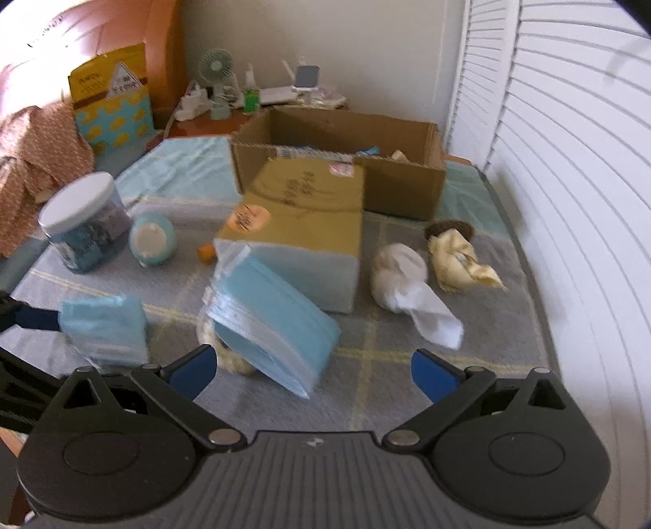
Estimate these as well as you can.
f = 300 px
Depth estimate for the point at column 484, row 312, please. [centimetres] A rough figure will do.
21
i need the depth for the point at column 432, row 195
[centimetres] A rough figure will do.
27
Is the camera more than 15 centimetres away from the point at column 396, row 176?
yes
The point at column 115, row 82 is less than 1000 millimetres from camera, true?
yes
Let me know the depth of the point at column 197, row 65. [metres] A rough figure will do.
0.81
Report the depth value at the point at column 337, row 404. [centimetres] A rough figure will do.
17
